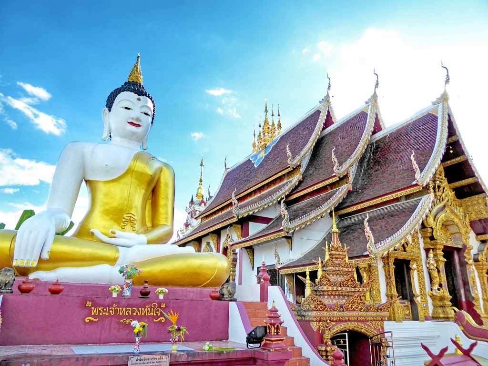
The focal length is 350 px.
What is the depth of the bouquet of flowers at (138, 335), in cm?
319.3
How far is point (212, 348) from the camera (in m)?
3.44
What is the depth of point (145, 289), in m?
3.95
